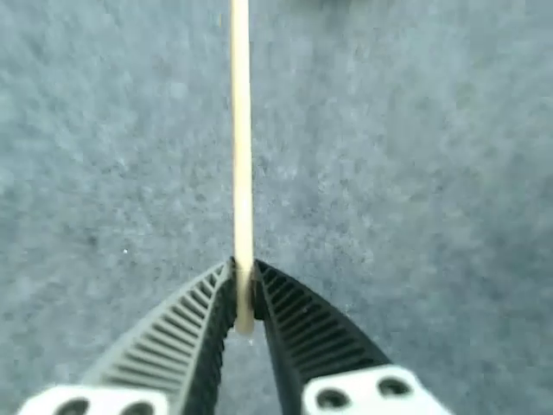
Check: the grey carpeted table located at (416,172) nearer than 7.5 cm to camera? No.
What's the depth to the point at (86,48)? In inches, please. 7.9 in.
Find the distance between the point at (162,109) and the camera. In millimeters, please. 194 mm.
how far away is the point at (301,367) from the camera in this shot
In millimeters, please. 82 mm.
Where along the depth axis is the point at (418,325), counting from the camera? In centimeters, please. 16.6 cm.
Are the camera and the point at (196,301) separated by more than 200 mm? No.
